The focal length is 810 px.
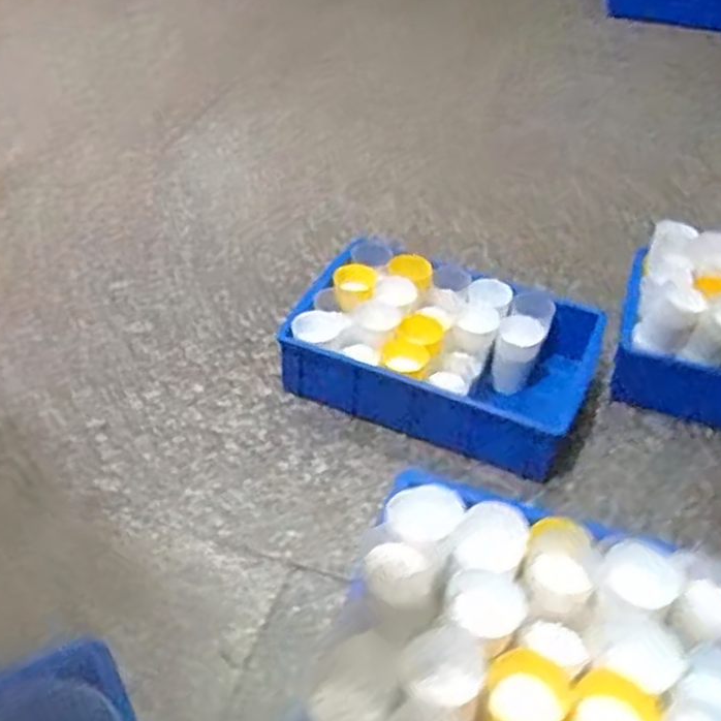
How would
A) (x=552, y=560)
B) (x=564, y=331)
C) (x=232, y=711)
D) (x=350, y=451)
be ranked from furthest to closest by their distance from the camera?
(x=564, y=331) → (x=350, y=451) → (x=232, y=711) → (x=552, y=560)

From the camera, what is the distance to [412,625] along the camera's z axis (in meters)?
0.641

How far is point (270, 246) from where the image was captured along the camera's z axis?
1.345 metres

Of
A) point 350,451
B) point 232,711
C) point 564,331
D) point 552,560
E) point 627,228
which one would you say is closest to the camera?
point 552,560

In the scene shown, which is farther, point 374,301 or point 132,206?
point 132,206

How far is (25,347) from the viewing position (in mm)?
1160

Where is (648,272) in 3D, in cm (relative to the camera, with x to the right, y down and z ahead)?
(40.5, -12.5, 113.0)

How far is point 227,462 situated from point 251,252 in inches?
17.21

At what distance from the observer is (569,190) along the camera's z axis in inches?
57.75

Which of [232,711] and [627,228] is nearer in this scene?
[232,711]

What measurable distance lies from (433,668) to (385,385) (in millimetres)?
463

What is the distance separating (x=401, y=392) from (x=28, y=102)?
3.469ft

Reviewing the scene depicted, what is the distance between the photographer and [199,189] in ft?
4.914

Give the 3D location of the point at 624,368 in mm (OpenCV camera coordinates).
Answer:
(373, 11, 1135)

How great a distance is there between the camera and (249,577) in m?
0.909

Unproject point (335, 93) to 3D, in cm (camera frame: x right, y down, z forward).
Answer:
(-5.7, -60.3, 184.8)

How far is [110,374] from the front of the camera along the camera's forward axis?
1126 mm

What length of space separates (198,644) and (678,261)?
78.5 centimetres

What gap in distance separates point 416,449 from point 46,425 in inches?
18.71

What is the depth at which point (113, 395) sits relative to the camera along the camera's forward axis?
1.097 meters

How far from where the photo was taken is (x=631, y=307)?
3.662 ft

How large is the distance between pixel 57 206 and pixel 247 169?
347 mm
